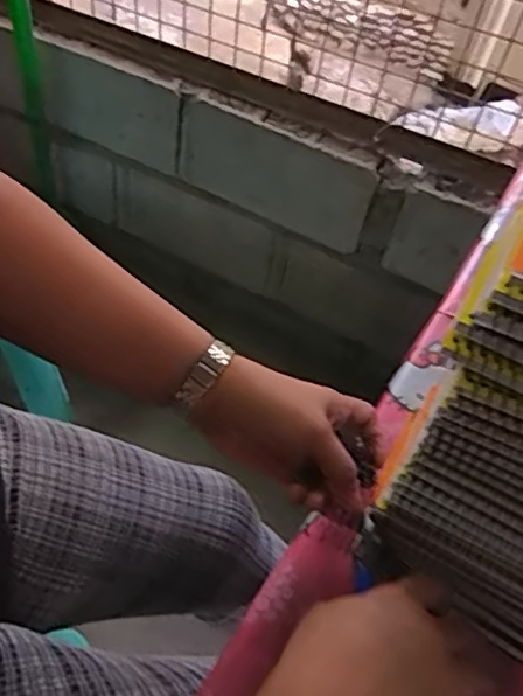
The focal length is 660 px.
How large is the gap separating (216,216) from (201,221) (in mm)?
35

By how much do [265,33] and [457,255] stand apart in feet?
1.66

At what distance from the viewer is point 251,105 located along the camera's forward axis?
118.3cm

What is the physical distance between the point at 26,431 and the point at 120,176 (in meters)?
0.93

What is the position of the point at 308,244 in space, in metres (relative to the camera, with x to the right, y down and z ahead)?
(0.092, -0.206, 1.299)

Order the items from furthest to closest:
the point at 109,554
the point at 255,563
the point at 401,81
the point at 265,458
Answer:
the point at 401,81 → the point at 255,563 → the point at 109,554 → the point at 265,458

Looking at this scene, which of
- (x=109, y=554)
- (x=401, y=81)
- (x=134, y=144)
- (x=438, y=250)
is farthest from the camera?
(x=134, y=144)

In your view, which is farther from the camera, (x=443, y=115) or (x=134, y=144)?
(x=134, y=144)

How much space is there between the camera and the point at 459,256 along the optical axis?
3.786 ft

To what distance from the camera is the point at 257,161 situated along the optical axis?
3.987ft

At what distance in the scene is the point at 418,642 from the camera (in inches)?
14.04

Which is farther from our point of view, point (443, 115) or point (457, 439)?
point (443, 115)

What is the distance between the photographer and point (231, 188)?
128.4 centimetres

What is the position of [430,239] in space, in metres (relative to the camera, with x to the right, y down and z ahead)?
(0.292, -0.191, 1.162)

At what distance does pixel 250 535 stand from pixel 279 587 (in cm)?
24.8

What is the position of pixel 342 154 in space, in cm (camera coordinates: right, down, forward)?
(14.1, -33.9, 113.8)

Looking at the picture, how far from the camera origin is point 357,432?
0.49m

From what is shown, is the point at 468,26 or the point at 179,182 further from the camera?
the point at 179,182

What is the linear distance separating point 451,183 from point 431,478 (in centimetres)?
84.3

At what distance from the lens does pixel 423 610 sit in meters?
0.37

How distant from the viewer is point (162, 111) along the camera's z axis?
1.24m

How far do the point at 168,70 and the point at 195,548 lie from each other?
92.3cm

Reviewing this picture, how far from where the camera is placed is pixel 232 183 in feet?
4.19
